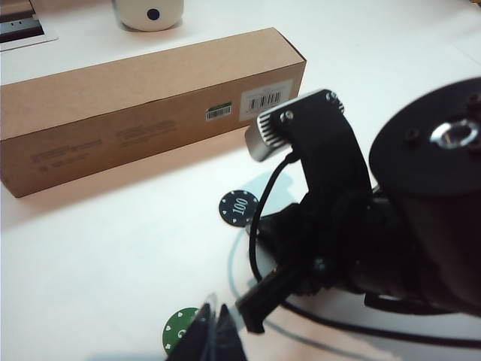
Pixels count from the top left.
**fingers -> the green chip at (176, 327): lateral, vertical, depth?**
4.4 cm to the left, 13.8 cm down, 10.4 cm forward

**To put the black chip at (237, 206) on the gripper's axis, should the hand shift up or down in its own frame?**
down

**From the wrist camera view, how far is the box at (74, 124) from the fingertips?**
23.5 cm

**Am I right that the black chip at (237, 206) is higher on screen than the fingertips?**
yes

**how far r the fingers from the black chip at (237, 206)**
22.2 cm

